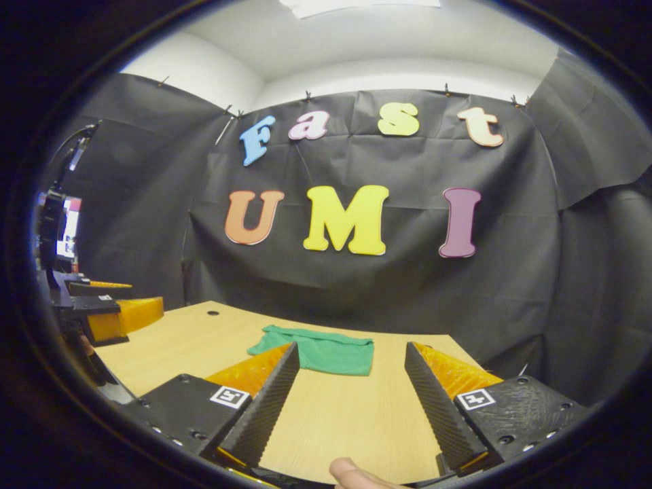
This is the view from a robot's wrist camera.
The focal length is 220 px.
**Question:** I'm trying to figure out if the spot at pixel (x=212, y=244) or the spot at pixel (x=313, y=388) is closer to the camera. Which?
**Answer:** The spot at pixel (x=313, y=388) is the nearer one.

**Question:** Which has more distance from the camera: the spot at pixel (x=204, y=237) or the spot at pixel (x=241, y=129)?
**Answer:** The spot at pixel (x=241, y=129) is the farther one.

**Question:** quick check: the spot at pixel (x=413, y=274) or the spot at pixel (x=193, y=268) closer to cam?
**Answer:** The spot at pixel (x=413, y=274) is closest.

**Question:** Tell me the distance from the camera to the spot at pixel (x=362, y=102).
**Answer:** The camera is 94.1 cm from the spot at pixel (x=362, y=102).

**Question:** Distance from the spot at pixel (x=212, y=244) to the spot at pixel (x=413, y=274)?
**Answer:** It comes to 99.2 cm.

**Question:** Judging from the image, how far is the spot at pixel (x=313, y=388) from the spot at pixel (x=193, y=268)?
**Answer:** Around 100.8 cm, point to point.

**Question:** How far is the spot at pixel (x=362, y=102) located from the spot at pixel (x=241, y=129)?
**Answer:** It comes to 83.4 cm.

